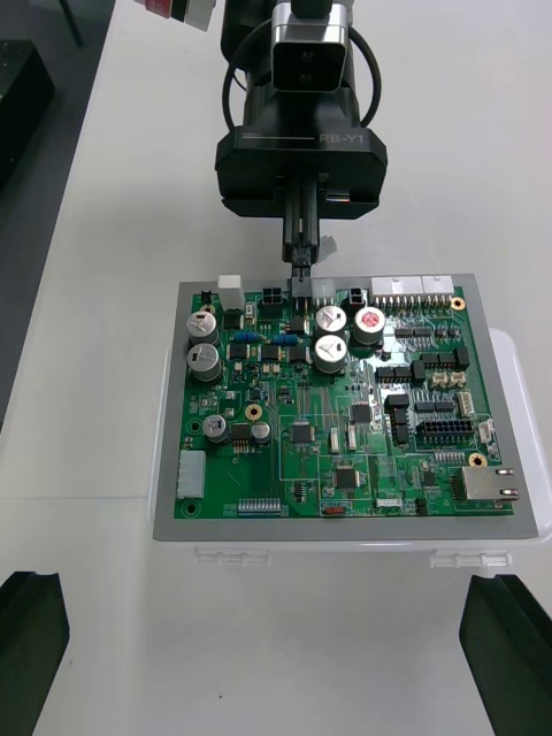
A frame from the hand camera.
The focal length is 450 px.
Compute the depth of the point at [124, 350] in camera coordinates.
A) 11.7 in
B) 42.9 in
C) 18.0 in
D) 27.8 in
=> C
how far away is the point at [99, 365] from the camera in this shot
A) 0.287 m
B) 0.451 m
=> B
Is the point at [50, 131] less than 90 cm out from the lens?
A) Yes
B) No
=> B
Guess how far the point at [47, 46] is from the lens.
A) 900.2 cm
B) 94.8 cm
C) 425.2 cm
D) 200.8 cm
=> D
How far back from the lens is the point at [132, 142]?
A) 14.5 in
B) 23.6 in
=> B
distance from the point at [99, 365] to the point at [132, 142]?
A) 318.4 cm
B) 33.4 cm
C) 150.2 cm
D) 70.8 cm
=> B
